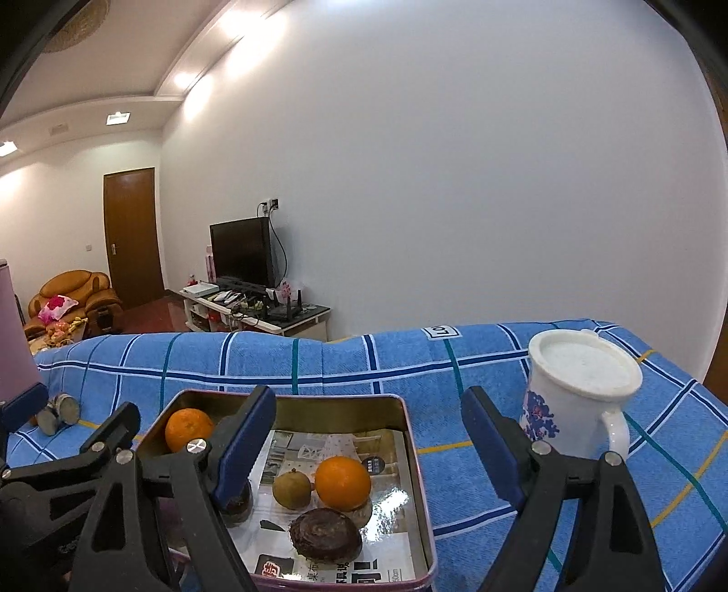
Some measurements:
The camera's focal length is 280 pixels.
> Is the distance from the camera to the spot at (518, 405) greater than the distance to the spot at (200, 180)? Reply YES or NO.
NO
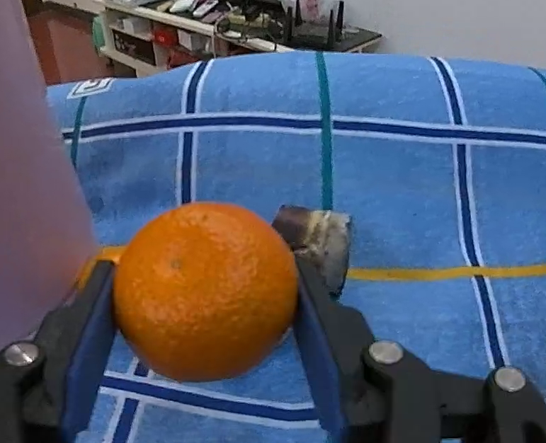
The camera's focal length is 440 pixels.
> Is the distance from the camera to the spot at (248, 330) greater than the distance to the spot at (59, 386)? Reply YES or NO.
YES
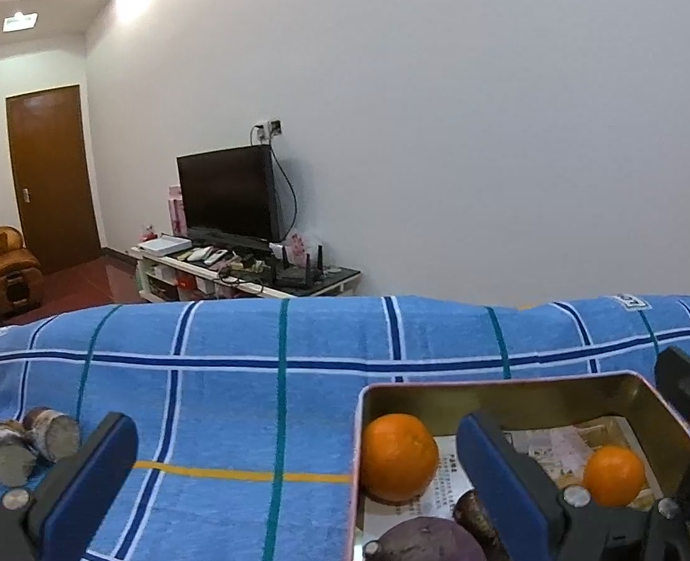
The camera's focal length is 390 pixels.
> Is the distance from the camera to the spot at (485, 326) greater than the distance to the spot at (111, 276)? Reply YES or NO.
NO
